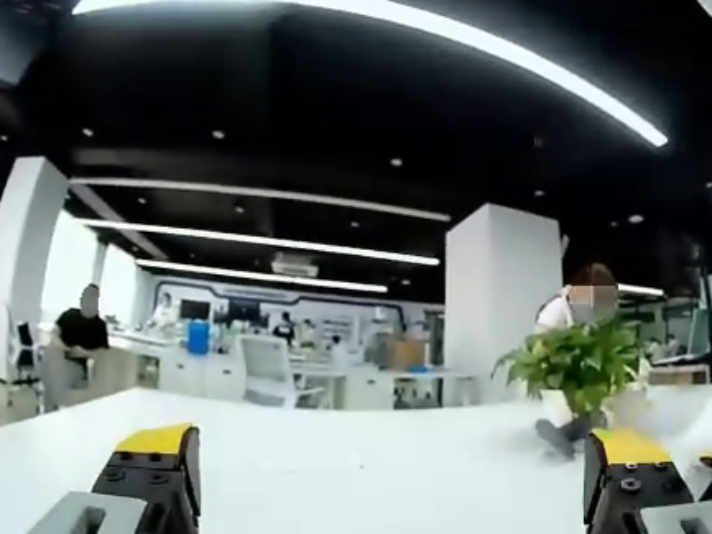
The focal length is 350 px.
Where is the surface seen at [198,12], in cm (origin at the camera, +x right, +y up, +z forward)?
(-97.1, 144.7, 146.2)

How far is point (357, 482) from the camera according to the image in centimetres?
50.2

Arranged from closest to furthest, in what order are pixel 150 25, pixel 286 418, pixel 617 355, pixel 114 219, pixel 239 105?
pixel 617 355, pixel 286 418, pixel 150 25, pixel 239 105, pixel 114 219

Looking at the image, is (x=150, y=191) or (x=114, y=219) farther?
(x=114, y=219)

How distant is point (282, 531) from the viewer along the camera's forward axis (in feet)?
1.057

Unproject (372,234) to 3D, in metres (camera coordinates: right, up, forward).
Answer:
(0.206, 0.413, 4.385)

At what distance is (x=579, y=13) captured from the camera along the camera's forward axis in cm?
116.5

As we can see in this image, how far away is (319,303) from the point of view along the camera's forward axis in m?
4.813

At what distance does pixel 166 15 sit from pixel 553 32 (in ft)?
7.294

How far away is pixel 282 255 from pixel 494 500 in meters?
4.645

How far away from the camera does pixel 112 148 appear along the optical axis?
8.204ft

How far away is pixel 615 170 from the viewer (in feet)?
7.760

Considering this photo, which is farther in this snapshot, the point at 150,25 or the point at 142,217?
the point at 142,217

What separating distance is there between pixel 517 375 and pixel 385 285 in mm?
4172

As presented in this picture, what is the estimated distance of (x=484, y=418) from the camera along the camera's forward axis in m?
0.984

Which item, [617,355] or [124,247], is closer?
[617,355]

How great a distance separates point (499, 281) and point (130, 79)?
3479 millimetres

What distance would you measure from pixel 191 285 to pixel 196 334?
2247 mm

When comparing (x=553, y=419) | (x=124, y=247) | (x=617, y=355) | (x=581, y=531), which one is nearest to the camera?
(x=581, y=531)

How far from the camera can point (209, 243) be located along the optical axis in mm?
4640

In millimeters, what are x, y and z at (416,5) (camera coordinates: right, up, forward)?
(247, 1223, 1274)

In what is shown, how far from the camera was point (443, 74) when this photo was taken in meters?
1.899

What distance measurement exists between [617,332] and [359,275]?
4.333 meters
